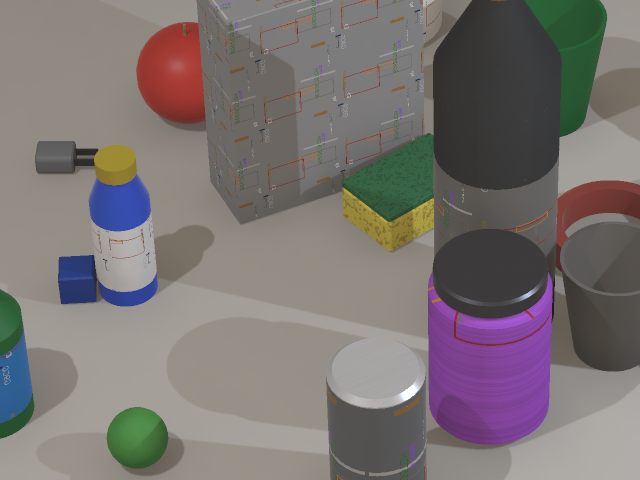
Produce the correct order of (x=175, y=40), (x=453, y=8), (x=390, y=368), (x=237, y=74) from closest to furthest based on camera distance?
(x=390, y=368) → (x=237, y=74) → (x=175, y=40) → (x=453, y=8)

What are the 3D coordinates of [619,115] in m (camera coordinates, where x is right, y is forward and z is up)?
(0.239, 2.225, 0.099)

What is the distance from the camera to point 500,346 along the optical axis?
1886 mm

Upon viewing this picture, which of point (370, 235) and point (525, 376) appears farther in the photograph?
point (370, 235)

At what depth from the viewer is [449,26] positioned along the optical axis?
7.608 ft

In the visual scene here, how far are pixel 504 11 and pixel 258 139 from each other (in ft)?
0.986

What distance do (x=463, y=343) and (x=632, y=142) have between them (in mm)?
373

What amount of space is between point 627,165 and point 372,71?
225mm

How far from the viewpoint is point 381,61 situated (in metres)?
2.100

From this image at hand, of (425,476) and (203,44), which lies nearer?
(425,476)

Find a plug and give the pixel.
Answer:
(61, 157)

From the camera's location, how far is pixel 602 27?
215.2 centimetres

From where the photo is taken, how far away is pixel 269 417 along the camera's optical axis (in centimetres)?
198.4

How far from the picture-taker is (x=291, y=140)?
2.109 metres

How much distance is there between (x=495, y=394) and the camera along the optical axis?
75.42 inches

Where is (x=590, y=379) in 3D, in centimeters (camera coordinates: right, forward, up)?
(19.4, 200.2, -10.0)

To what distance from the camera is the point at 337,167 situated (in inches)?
84.54

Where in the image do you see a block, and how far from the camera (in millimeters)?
(77, 279), 2062 millimeters

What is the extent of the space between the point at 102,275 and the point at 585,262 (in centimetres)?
35.7
